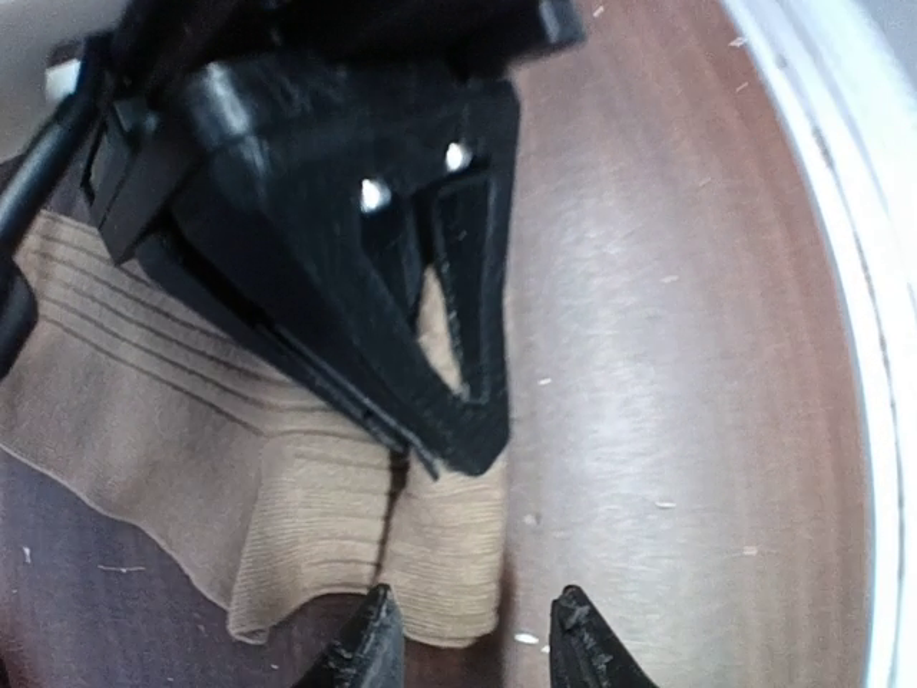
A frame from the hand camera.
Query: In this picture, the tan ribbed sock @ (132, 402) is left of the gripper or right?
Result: left
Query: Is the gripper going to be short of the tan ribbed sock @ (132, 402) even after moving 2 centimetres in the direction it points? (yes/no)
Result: yes
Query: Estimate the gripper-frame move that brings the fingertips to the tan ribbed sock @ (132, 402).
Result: 10.0 centimetres to the left, then 2.7 centimetres up, then 3.7 centimetres forward
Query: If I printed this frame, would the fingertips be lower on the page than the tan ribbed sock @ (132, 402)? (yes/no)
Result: yes
